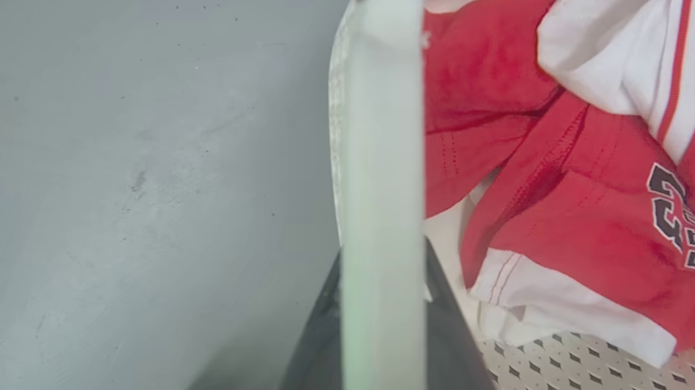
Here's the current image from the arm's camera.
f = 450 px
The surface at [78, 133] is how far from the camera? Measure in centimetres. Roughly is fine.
42 centimetres

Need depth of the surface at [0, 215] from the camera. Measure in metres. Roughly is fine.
0.42 metres

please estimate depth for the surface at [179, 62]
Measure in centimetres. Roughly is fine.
42 centimetres

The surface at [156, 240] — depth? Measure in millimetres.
434 millimetres

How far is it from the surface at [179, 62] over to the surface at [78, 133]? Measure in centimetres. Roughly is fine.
11 centimetres

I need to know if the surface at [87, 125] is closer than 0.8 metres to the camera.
Yep

